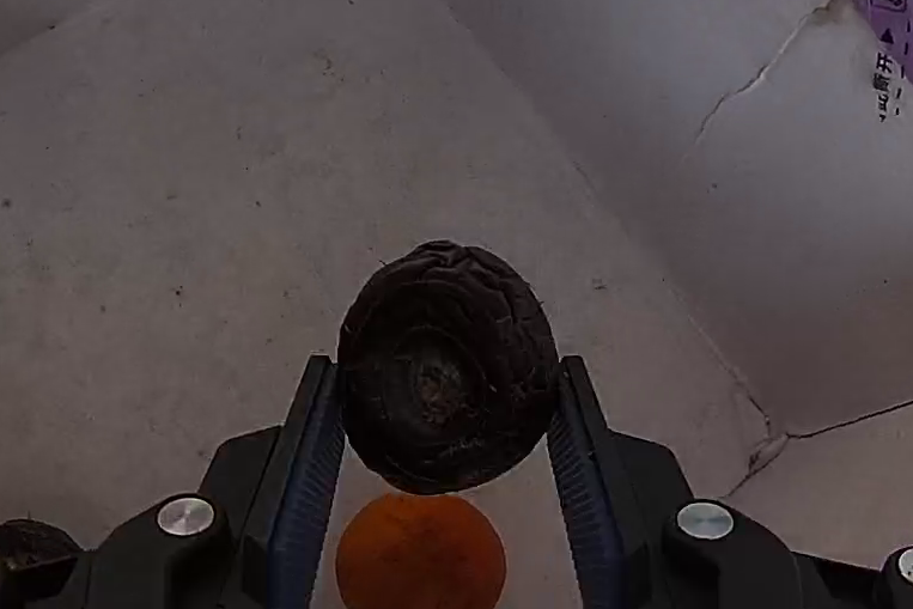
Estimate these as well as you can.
- With y pointing up, when moving the mouse from the orange at (x=415, y=564) to the dark brown round fruit at (x=449, y=358), is the vertical offset positive or negative?
= positive
- With pixel rows counted downward from the top edge, which has the smaller row number, the orange at (x=415, y=564) or the dark brown round fruit at (x=449, y=358)?
= the dark brown round fruit
